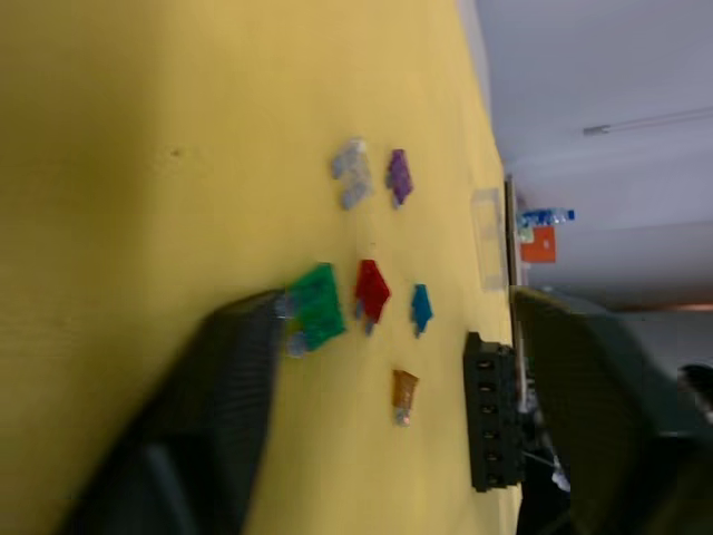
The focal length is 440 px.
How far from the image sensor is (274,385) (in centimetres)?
8.6

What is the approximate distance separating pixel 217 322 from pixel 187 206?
0.071 ft

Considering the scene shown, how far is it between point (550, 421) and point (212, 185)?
0.262 feet

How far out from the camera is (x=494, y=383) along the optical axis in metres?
0.286

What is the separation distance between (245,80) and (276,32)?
0.024 metres

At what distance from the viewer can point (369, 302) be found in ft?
0.482

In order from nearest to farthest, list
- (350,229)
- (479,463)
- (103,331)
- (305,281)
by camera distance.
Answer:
(103,331)
(305,281)
(350,229)
(479,463)

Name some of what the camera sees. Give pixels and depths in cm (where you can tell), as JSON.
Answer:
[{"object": "green fuse", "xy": [316, 308], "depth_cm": 11.0}, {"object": "clear cover", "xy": [486, 237]}, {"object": "fuse box", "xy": [490, 415], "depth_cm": 28.8}]

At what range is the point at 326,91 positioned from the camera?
13.7 centimetres

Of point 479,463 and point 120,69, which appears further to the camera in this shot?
point 479,463

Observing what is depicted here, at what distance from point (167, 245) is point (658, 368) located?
79 mm

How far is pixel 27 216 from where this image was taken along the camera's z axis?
0.179 feet

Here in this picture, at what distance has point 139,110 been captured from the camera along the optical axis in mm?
71

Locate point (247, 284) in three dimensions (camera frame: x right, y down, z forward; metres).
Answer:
(-0.023, 0.004, 0.093)

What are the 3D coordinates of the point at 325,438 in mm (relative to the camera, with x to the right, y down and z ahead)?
(-8, 46, 116)

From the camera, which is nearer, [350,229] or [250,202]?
[250,202]

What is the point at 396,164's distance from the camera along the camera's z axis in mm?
182

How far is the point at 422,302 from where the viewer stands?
0.672ft
